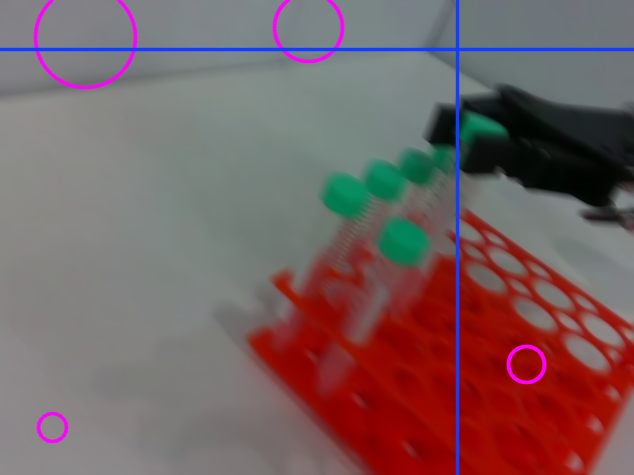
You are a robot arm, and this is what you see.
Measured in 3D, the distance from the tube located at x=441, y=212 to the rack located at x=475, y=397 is 96 mm.
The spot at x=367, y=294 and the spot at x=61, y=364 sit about 147 mm from each other.
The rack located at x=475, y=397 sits 301 mm from the camera.
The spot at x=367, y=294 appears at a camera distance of 281 mm.
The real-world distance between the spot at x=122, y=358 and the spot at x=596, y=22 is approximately 802 mm.
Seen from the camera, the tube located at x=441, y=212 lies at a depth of 323 mm.
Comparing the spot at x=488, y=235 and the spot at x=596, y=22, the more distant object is the spot at x=596, y=22.
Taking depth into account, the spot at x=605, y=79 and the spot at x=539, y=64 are 94 mm apart.
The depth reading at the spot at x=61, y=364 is 286 mm.
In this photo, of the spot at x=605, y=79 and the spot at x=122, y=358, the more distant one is the spot at x=605, y=79.
